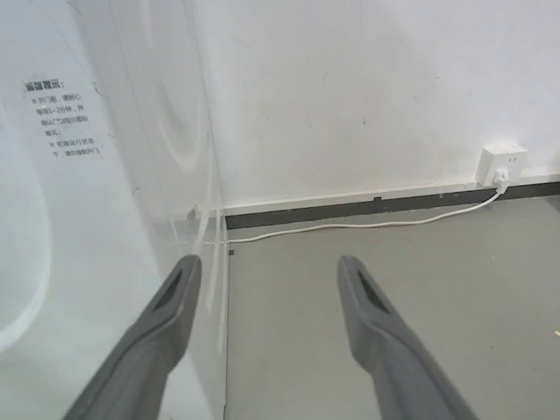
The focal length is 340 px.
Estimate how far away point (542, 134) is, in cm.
79.9
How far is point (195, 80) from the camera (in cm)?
57.5
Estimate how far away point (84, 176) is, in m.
0.226
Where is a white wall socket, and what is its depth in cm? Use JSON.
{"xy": [504, 154], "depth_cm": 79.7}
